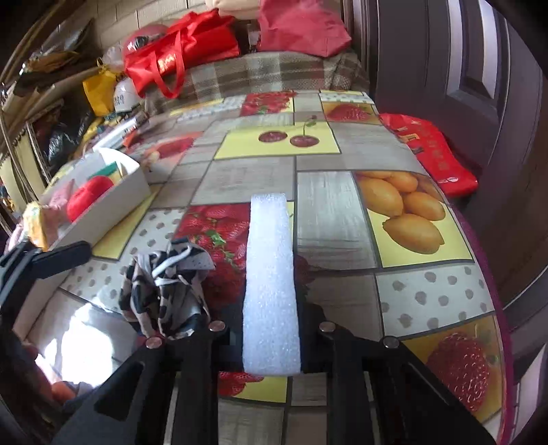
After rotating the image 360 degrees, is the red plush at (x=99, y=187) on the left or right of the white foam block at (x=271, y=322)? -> left
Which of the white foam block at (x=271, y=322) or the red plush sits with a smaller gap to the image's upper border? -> the red plush
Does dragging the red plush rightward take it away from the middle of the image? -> no
